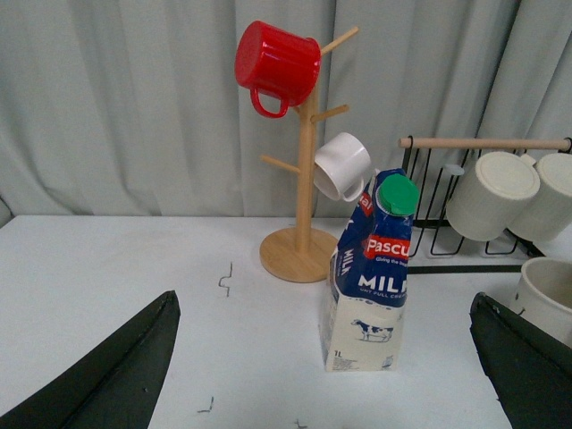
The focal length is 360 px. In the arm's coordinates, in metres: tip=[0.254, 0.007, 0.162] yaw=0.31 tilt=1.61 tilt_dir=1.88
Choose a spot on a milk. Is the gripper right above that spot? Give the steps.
Milk: at (367, 267)
Where the gripper would land: below the picture
Offset right in the picture ≈ 0.061 m
Offset up in the picture ≈ 0.158 m
Picture right, in the arm's axes = (cos(yaw), sin(yaw)) = (cos(0.31), sin(0.31)) = (0.952, 0.305)
Picture up, in the arm's axes = (-sin(yaw), cos(yaw)) = (-0.305, 0.952)
Move = offset right × picture right + offset up × picture up = 0.061 × (0.952, 0.305) + 0.158 × (-0.305, 0.952) = (0.010, 0.169) m
Target = tip + move = (0.254, 0.007) + (0.010, 0.169) = (0.264, 0.176) m
Distance to move = √(0.010² + 0.169²) = 0.169 m
Lined up (within 0.02 m)? 0.169 ≥ 0.02, so no
